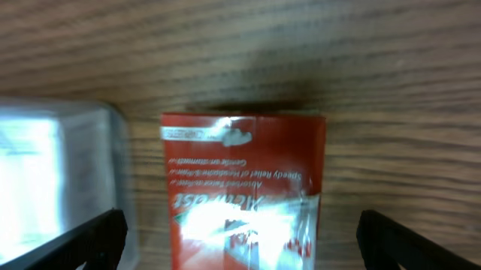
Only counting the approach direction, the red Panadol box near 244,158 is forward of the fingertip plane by 0.6 centimeters.
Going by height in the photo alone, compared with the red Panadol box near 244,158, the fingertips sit lower.
